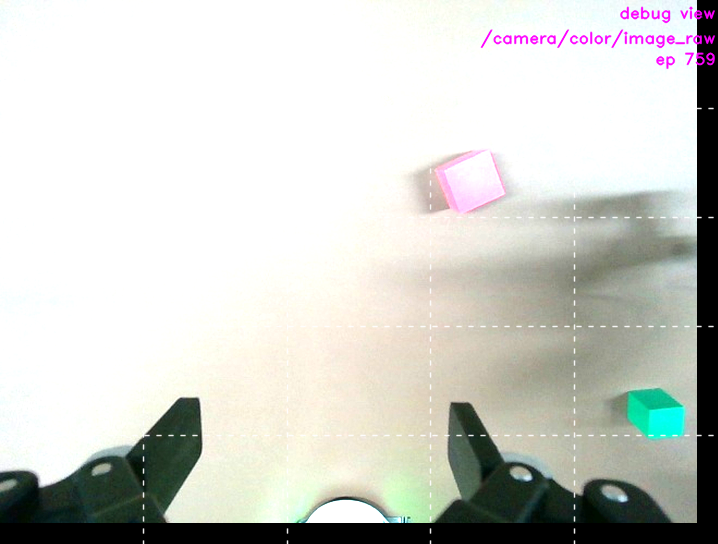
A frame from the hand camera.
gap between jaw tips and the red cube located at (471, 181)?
Roughly 0.419 m
